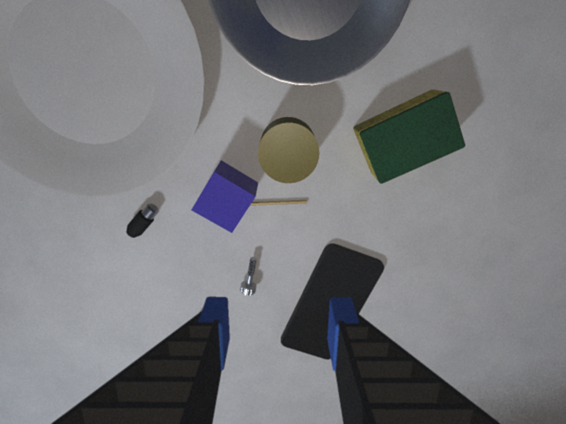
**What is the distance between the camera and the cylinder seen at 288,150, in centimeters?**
34.3 centimeters from the camera.

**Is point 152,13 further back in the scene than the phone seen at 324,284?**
no

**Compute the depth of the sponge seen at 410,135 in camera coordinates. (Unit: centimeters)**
Somewhere near 34.1 centimeters.

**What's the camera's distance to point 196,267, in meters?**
Close to 0.436 meters.

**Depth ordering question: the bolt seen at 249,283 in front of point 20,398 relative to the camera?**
yes

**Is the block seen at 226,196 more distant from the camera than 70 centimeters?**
no

